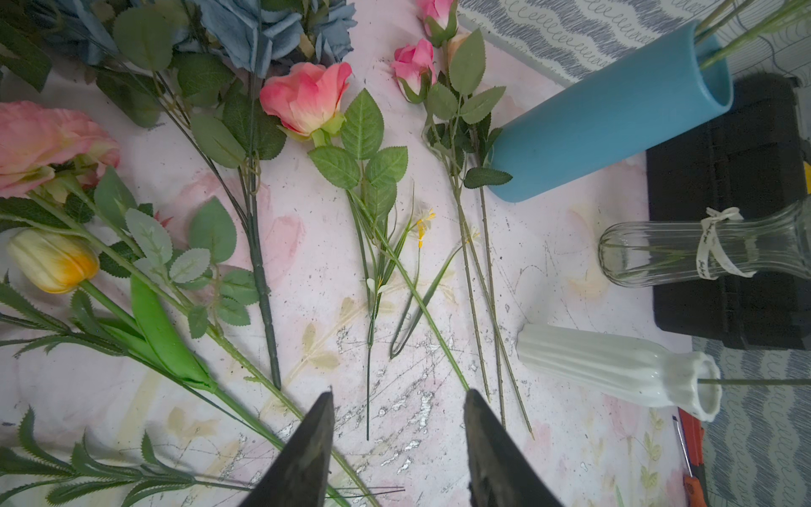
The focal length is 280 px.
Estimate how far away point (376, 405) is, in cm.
29.8
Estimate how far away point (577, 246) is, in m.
0.465
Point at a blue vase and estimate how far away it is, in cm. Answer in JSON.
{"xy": [649, 97], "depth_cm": 22.6}
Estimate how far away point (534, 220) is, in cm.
42.9
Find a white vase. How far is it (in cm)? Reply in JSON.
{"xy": [626, 366], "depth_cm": 26.7}
